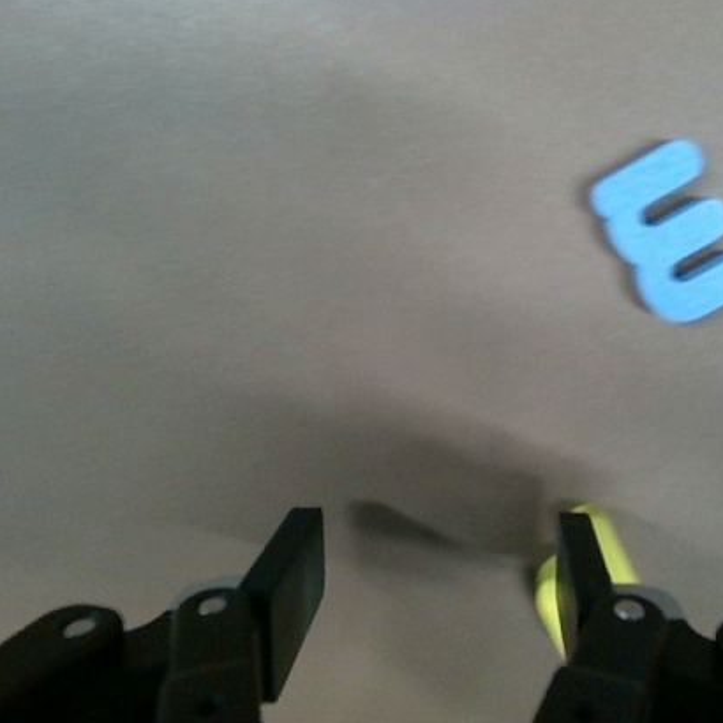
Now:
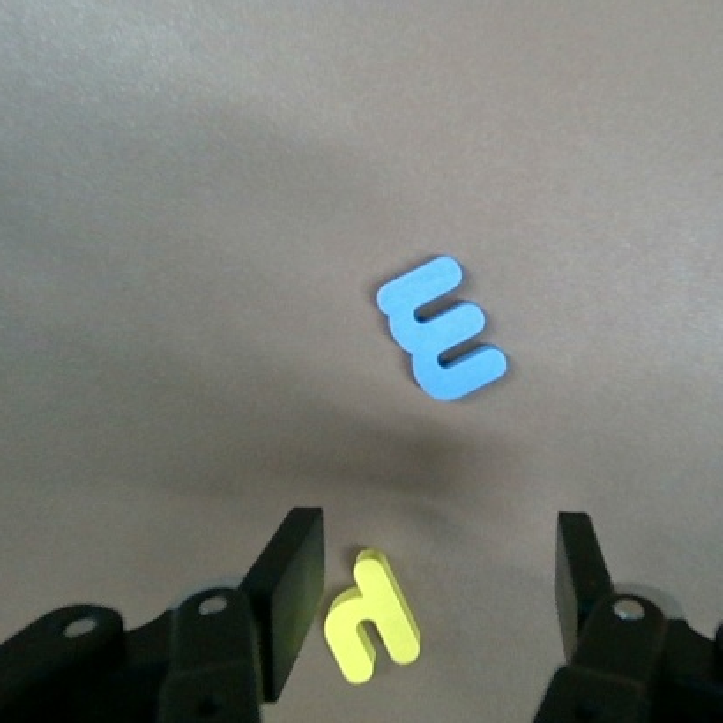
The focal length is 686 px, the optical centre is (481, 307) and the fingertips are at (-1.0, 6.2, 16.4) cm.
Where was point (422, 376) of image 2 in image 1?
[650, 293]
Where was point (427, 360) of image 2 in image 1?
[657, 273]
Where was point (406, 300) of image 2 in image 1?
[629, 198]
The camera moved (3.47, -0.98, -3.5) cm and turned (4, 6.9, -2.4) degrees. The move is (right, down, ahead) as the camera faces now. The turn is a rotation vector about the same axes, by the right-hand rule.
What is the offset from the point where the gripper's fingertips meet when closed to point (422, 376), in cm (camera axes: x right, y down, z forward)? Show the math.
Match in image 1: (650, 293)
Lens distortion: small
Corrected for the turn = (650, 293) rotated by (-4, -6.9, 2.4) degrees = (564, 346)
Parallax in x = 564 − 422 = 142 px
Pixels from centre = 564 − 481 = 83 px
Depth = (focal length × move right − pixels from centre × move ahead) ÷ parallax = (686 × 3.47 − 83 × (-3.5)) ÷ 142 = (2380.42 − (-290.5)) ÷ 142 = 2670.92 ÷ 142 = 18.8 cm
Right of the camera = (x − centre x) × depth ÷ focal length = (422 − 481) × 18.8 ÷ 686 = -1.6 cm
Down from the camera = (y − centre y) × depth ÷ focal length = (376 − 307) × 18.8 ÷ 686 = 1.9 cm
From the fingertips = (right, down, depth) − fingertips = (-1.6, 1.9, 18.8) − (-1.0, 6.2, 16.4) = (-0.6, -4.3, 2.4) cm
Between the fingers? no
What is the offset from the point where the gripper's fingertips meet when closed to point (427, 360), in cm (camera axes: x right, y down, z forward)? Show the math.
Match in image 1: (657, 273)
Lens distortion: small
Corrected for the turn = (657, 273) rotated by (-4, -6.9, 2.4) degrees = (571, 327)
Parallax in x = 571 − 427 = 144 px
Pixels from centre = 571 − 481 = 90 px
Depth = (focal length × move right − pixels from centre × move ahead) ÷ parallax = (686 × 3.47 − 90 × (-3.5)) ÷ 144 = (2380.42 − (-315)) ÷ 144 = 2695.42 ÷ 144 = 18.7 cm
Right of the camera = (x − centre x) × depth ÷ focal length = (427 − 481) × 18.7 ÷ 686 = -1.5 cm
Down from the camera = (y − centre y) × depth ÷ focal length = (360 − 307) × 18.7 ÷ 686 = 1.4 cm
From the fingertips = (right, down, depth) − fingertips = (-1.5, 1.4, 18.7) − (-1.0, 6.2, 16.4) = (-0.5, -4.8, 2.3) cm
Between the fingers? no
